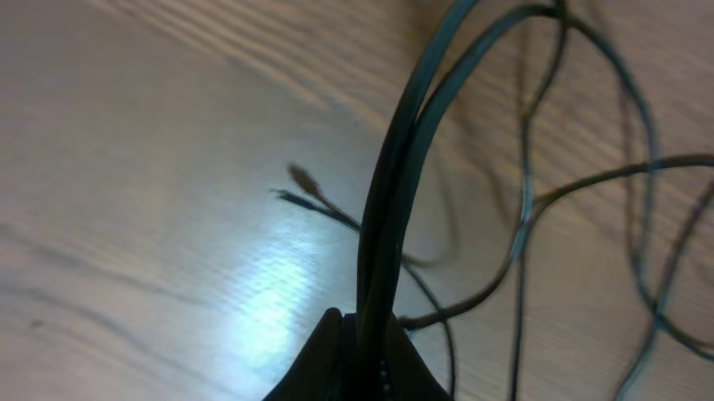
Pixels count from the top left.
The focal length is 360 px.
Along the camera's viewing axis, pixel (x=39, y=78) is 0.26 meters out.
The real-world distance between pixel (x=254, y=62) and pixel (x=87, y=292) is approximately 0.23 meters.
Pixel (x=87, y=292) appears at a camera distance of 0.30 meters.
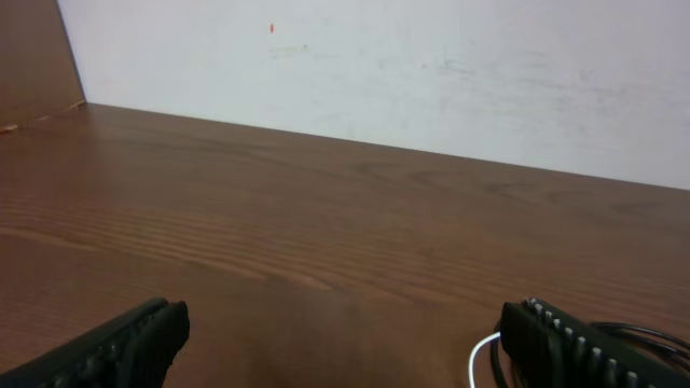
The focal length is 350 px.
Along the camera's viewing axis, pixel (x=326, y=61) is 0.56 meters out.
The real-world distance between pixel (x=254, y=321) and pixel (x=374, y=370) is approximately 0.10 meters.
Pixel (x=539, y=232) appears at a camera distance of 0.44 meters.
